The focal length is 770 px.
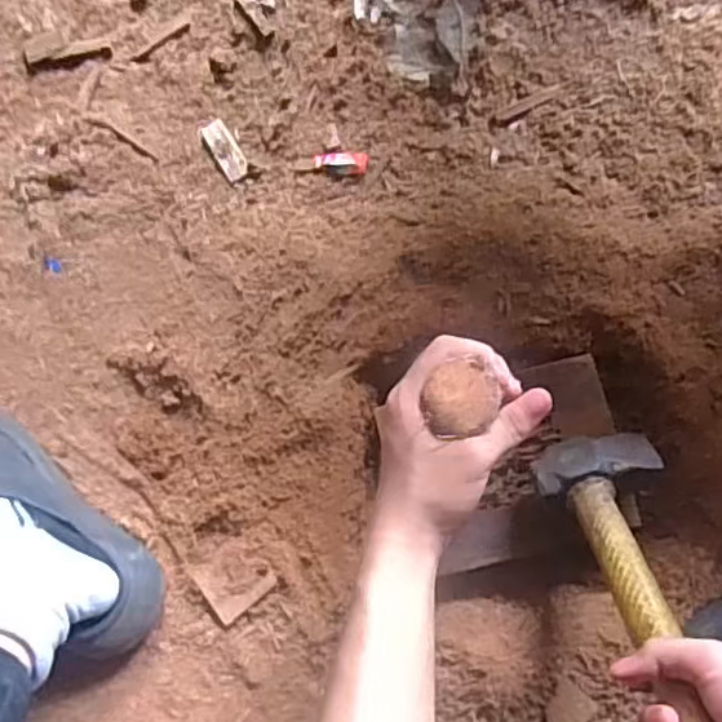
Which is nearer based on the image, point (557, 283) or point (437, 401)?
point (437, 401)

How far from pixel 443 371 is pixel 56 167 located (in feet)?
1.67

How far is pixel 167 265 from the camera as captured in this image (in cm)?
70.6

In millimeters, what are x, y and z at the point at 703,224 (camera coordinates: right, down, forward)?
(284, -114, 622)

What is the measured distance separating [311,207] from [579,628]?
1.350ft

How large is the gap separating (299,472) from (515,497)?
7.00 inches

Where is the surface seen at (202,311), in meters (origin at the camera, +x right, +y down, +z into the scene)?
(-0.140, -0.043, 0.686)

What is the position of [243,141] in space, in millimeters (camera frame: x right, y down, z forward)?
(-108, -203, 718)

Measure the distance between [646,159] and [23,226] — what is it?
0.57 meters

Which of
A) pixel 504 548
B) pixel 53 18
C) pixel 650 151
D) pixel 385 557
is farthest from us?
pixel 53 18

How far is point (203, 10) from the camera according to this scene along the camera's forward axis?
2.474 ft

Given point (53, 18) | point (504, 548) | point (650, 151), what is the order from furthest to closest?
1. point (53, 18)
2. point (650, 151)
3. point (504, 548)

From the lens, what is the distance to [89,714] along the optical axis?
0.64m

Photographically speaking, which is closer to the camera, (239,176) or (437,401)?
(437,401)

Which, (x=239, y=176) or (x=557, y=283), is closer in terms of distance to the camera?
(x=557, y=283)

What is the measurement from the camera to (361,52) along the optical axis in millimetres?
704

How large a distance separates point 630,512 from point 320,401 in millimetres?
261

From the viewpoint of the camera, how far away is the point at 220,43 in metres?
0.75

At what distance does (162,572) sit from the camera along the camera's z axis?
2.134ft

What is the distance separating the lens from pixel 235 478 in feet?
2.12

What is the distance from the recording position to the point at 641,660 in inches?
15.64

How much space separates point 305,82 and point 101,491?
41.2 centimetres

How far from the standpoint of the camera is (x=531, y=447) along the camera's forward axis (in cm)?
58.8
